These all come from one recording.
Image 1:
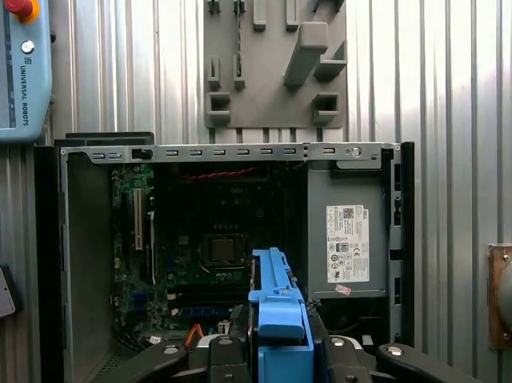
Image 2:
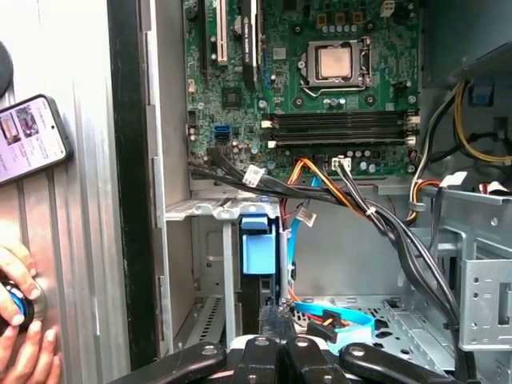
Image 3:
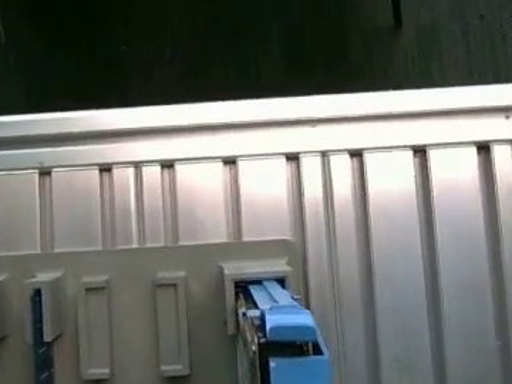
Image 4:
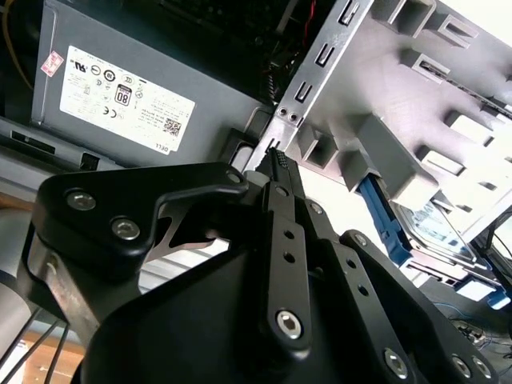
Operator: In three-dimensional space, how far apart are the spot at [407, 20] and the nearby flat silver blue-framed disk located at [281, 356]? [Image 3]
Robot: About 1087 millimetres, straight-line.
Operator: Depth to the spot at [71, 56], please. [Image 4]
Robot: The spot at [71, 56] sits about 182 millimetres away.
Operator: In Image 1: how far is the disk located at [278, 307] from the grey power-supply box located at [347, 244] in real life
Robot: They're about 205 millimetres apart.
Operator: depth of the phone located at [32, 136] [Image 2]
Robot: About 357 millimetres from the camera.
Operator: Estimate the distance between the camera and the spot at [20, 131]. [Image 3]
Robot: About 337 millimetres.
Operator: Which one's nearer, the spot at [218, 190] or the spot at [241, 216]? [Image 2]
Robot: I'd say the spot at [241, 216].
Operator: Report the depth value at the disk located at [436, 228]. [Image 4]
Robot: 307 millimetres from the camera.
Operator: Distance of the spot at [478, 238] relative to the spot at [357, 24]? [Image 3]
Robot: roughly 875 millimetres
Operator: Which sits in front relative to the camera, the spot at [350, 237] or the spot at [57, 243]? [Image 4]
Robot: The spot at [57, 243] is closer.
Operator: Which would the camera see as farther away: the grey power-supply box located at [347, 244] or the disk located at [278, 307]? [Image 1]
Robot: The grey power-supply box is the farther one.
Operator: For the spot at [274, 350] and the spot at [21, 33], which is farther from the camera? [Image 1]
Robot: The spot at [21, 33], I'd say.
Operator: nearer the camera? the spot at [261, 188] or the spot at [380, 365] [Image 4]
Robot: The spot at [380, 365], I think.
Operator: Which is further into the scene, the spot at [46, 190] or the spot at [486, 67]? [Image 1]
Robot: It would be the spot at [486, 67].
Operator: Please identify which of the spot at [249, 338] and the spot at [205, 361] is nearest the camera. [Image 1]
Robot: That's the spot at [205, 361].
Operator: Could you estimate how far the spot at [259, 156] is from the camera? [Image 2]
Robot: Roughly 340 millimetres.
